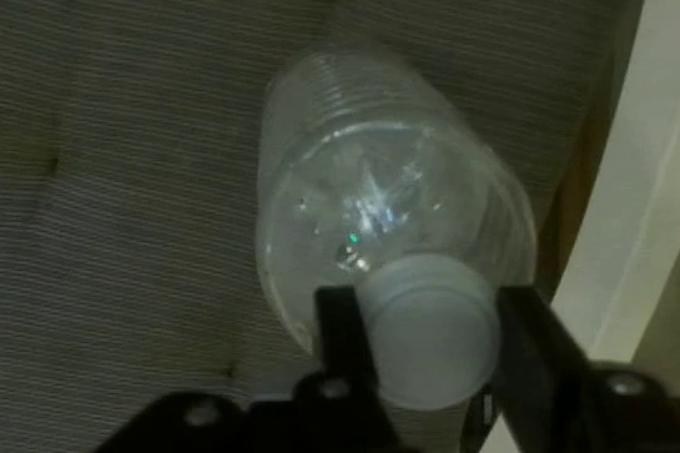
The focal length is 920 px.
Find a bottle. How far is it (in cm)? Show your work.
Location: (392, 201)
Edge pixels: (281, 319), (480, 140)
Size in the image = √((480 - 281)² + (319 - 140)²) = 268 px
Real size ≈ 5.6 cm
Distance = focal length · real size / size in the image = 920 · 5.6 / 268 = 19.2 cm
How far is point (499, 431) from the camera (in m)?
0.39
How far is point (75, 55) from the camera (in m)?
0.34
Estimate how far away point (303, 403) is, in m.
0.12
